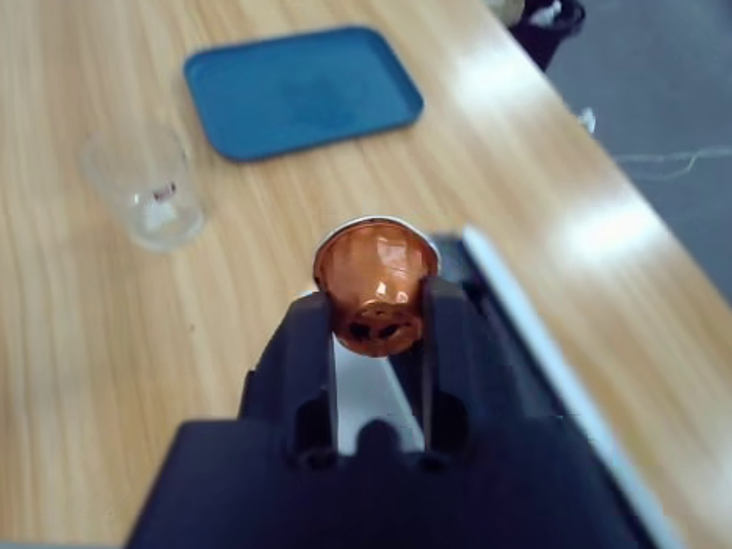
* **the spot at x=275, y=22 camera range (m):** 0.599
* **the spot at x=662, y=41 camera range (m):** 2.000
* **the spot at x=709, y=250 camera range (m):** 1.444
* **the spot at x=237, y=370 camera range (m):** 0.369
* **the spot at x=543, y=292 camera range (m):** 0.430
* **the spot at x=442, y=187 camera range (m):** 0.485
* **camera depth of the spot at x=568, y=179 (m):** 0.506
* **point-to-point distance the spot at x=275, y=22–the spot at x=442, y=187 (m):** 0.311
